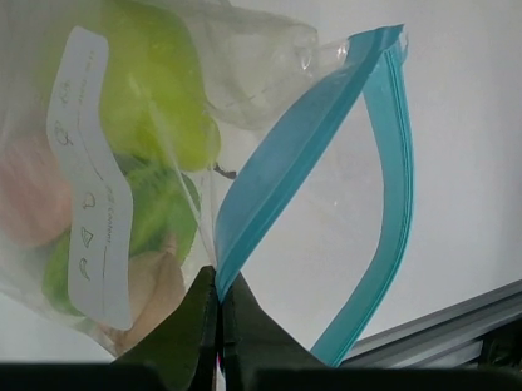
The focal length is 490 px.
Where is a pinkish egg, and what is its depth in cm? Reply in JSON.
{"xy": [31, 194], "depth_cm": 25.4}
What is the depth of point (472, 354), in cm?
51.6
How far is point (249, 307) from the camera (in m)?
0.11
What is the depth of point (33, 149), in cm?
24.7
